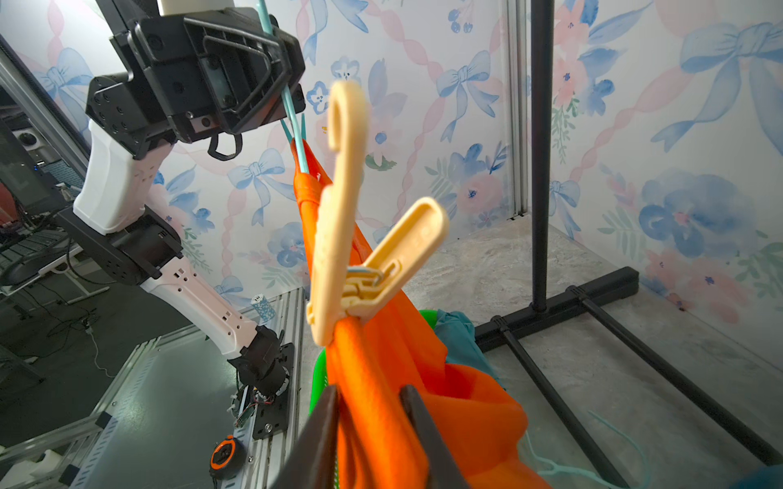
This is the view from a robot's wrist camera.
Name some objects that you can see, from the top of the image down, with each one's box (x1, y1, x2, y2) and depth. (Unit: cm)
1. black metal rack: [476, 0, 783, 487]; 51.1 cm
2. teal cloth: [434, 309, 502, 385]; 45.2 cm
3. green plastic basket: [310, 310, 437, 414]; 47.9 cm
4. orange tape measure: [209, 435, 246, 480]; 48.5 cm

